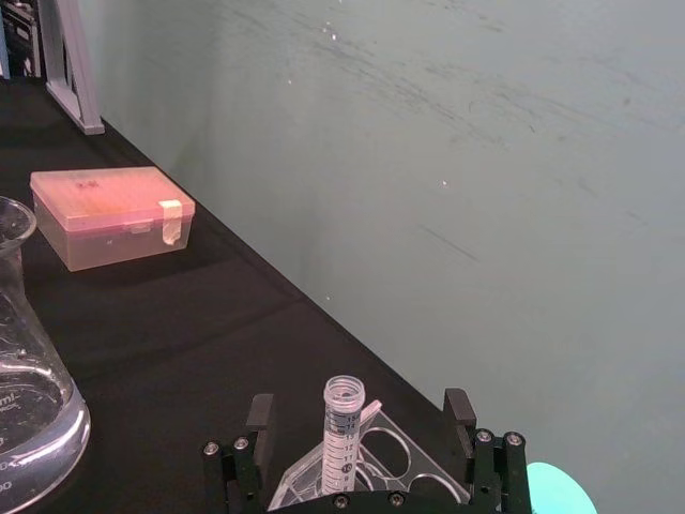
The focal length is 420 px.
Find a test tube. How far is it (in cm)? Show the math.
Position in the image: (344, 431)
Opposite edges: (323, 434), (358, 435)
Span in pixels = sqrt((358 - 323)^2 + (435 - 434)^2) = 35 px
Actual span ≈ 1.6 cm
Distance = focal length * actual span / span in pixels = 420 * 1.6 / 35 = 19.2 cm
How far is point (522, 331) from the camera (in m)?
0.68
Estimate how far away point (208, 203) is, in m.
1.16
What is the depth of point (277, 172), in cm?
94.9
